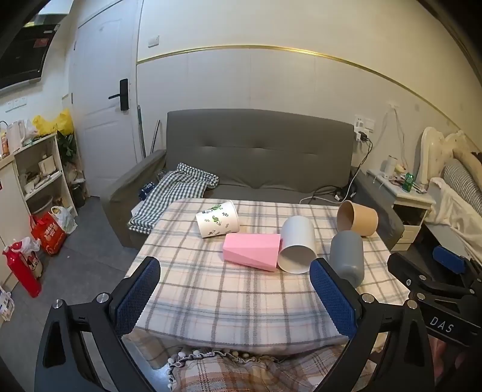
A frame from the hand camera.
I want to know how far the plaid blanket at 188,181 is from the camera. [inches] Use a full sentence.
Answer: Looking through the camera, the plaid blanket at 188,181 is about 38.7 in away.
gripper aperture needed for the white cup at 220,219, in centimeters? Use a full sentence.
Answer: To fit around the white cup at 220,219, the fingers should spread 8.2 cm.
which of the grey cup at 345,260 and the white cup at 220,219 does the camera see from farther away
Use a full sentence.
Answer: Between the white cup at 220,219 and the grey cup at 345,260, the one that lies farther from the camera is the white cup.
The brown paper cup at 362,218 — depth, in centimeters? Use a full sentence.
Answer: The depth of the brown paper cup at 362,218 is 35.7 cm.
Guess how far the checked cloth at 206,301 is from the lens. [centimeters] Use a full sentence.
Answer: The checked cloth at 206,301 is at a depth of 26.4 cm.
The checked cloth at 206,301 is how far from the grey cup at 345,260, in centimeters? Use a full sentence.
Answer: The Euclidean distance from the grey cup at 345,260 to the checked cloth at 206,301 measures 23.6 cm.
